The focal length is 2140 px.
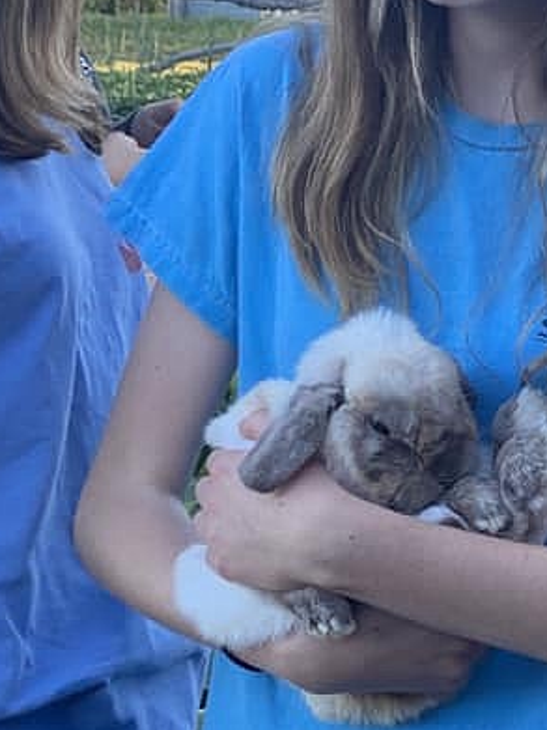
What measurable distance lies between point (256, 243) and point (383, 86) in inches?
6.4

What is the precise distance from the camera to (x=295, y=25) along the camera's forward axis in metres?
1.85

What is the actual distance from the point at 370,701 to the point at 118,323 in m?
0.54

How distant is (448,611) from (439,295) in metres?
0.28

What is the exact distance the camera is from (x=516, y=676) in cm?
158

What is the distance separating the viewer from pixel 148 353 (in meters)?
1.76

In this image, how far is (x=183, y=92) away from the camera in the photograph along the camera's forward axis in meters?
12.1

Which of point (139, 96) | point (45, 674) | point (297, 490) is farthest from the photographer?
point (139, 96)

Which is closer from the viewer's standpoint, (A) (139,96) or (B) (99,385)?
(B) (99,385)

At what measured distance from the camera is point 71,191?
1938 mm

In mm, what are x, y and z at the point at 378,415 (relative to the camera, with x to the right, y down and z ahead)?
(75, 36, 1535)

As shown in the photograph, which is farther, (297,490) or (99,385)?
(99,385)

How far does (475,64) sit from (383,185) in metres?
0.13

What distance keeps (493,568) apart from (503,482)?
8 centimetres

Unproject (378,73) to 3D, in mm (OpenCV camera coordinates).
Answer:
(84, -232, 1720)

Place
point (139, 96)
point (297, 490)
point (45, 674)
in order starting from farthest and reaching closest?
1. point (139, 96)
2. point (45, 674)
3. point (297, 490)

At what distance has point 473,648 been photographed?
5.08 feet

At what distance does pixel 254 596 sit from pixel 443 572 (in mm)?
156

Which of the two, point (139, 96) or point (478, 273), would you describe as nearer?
point (478, 273)

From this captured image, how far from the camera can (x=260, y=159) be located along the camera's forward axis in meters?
1.74

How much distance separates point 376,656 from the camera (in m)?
1.53

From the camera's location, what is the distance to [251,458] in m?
1.58

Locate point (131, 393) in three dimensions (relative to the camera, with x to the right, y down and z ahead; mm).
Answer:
(-114, 23, 1746)
